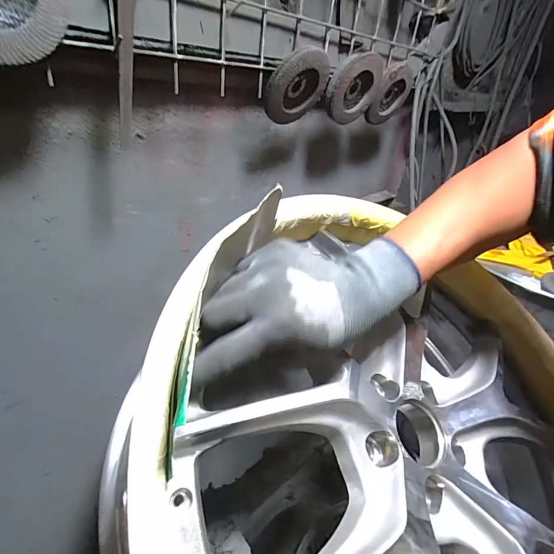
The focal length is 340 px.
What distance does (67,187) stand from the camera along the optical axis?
1.199ft

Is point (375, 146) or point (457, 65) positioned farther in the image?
point (457, 65)

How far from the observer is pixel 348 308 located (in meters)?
0.25

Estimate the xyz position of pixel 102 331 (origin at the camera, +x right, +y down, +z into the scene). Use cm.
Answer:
(-23.0, 7.1, 45.4)

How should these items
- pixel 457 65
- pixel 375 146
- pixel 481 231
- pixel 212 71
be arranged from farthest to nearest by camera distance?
1. pixel 457 65
2. pixel 375 146
3. pixel 212 71
4. pixel 481 231

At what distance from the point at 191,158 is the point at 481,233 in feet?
1.12

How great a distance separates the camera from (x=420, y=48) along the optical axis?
0.59m

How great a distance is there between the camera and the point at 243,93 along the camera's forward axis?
437 millimetres

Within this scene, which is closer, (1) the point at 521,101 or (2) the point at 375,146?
(2) the point at 375,146

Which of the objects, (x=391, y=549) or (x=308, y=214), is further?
(x=308, y=214)

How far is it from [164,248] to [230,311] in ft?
0.88

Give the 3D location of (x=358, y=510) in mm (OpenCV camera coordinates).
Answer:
(62, 179, 264)

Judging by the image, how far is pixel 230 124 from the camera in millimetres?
459

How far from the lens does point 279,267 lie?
0.823ft

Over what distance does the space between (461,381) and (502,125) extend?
3.377ft

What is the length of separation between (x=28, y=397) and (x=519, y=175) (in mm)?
595

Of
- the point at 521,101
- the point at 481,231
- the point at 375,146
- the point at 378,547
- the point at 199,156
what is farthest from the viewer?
the point at 521,101

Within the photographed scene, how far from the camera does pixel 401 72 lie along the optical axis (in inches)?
20.66

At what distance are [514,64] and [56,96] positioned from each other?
46.71 inches

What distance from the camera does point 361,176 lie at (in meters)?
0.72

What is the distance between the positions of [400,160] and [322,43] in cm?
37.5

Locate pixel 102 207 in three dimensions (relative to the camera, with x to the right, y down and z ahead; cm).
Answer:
(-20.3, -8.1, 40.0)

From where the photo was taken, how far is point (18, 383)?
1.403 ft
